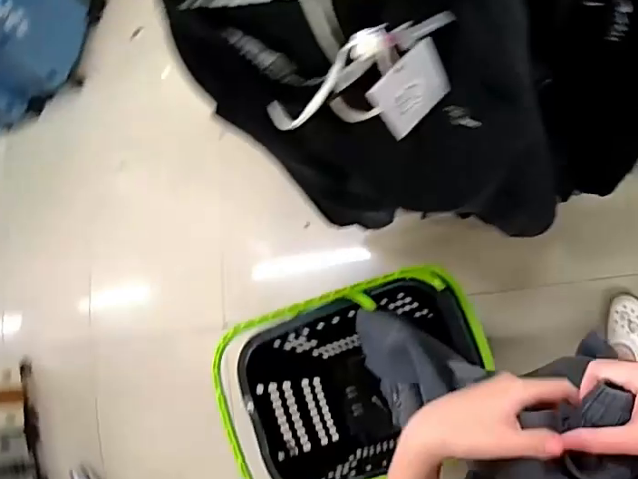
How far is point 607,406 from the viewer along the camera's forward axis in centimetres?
30.9

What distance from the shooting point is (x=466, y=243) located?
59.06 inches

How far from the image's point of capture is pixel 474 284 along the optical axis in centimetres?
152.8

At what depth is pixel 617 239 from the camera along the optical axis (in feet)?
4.247

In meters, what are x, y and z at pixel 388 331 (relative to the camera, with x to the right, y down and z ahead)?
(0.117, 0.155, 0.937)

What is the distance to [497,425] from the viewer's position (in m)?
0.348

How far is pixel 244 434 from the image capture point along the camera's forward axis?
3.722 feet

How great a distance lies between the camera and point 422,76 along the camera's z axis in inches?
22.64

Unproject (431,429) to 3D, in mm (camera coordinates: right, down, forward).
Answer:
(75, 134, 373)

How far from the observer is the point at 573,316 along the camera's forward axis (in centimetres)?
139.0

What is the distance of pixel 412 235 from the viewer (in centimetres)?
153.3
